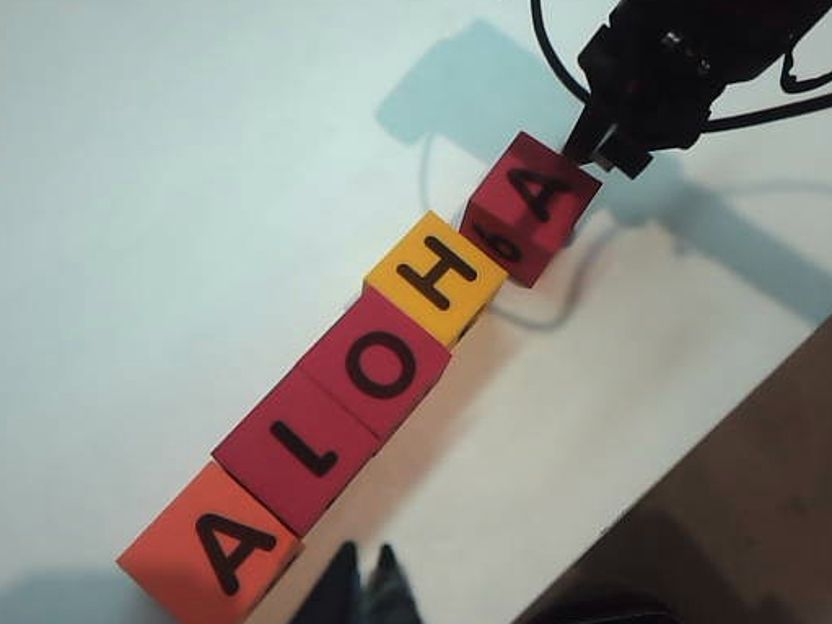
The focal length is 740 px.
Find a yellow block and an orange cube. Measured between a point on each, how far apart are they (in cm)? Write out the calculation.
Yellow block: at (435, 274), depth ≈ 35.2 cm
Orange cube: at (207, 559), depth ≈ 29.2 cm
Gap in the image plane ≈ 14.4 cm
Depth gap = 35.2 - 29.2 = 6.0 cm
Distance = √(gap in the image plane² + depth gap²) = √(14.4² + 6.0²) = 15.6 cm
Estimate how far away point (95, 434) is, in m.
0.35
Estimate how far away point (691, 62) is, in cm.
29.2
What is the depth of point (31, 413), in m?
0.35
